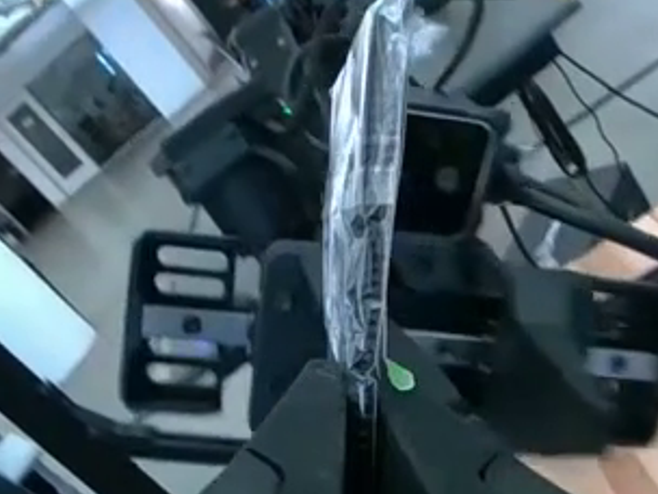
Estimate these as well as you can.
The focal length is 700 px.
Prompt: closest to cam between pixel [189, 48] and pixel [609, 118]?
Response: Pixel [609, 118] is in front.

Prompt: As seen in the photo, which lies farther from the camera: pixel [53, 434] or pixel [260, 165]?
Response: That's pixel [53, 434].

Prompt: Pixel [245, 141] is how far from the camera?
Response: It's roughly 0.9 feet from the lens.

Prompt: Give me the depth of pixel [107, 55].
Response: The depth is 16.0 feet.

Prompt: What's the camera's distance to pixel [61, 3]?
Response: The depth is 15.3 feet.

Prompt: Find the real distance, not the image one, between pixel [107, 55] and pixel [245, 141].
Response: Roughly 16.4 feet in a straight line.

